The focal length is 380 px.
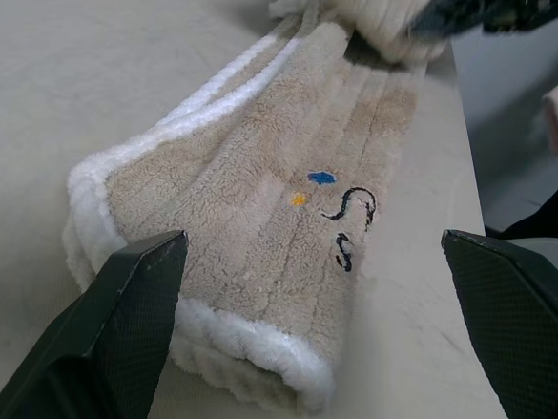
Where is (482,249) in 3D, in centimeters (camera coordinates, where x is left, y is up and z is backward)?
(-4.5, -0.9, -8.2)

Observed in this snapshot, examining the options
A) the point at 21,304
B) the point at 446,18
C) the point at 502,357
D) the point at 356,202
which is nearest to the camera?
the point at 502,357

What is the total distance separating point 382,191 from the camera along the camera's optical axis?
0.167 m

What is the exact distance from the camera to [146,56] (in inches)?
7.93

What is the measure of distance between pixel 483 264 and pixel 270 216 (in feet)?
0.216

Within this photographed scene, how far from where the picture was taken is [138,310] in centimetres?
7.0

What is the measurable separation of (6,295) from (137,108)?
98mm

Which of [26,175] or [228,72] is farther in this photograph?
[228,72]

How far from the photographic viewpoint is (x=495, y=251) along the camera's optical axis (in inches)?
3.06

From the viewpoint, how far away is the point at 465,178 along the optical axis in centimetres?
20.4

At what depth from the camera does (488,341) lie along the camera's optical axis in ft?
0.261

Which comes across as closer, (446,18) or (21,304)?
(21,304)

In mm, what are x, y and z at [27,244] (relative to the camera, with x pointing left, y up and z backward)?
(80, -11, -118)

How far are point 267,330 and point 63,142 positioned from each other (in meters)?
0.115

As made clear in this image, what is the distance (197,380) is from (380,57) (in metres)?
0.228

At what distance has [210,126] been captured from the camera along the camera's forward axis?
0.160 metres

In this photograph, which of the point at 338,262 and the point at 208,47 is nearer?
the point at 338,262

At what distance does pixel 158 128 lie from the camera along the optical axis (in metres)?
0.153

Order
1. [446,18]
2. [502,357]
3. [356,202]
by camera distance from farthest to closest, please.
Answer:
[446,18], [356,202], [502,357]

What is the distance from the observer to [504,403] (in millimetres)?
74

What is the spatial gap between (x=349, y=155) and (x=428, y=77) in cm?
13.6

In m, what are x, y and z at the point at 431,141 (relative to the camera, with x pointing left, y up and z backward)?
(-0.088, 0.039, -0.217)

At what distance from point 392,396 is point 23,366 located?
10.1cm
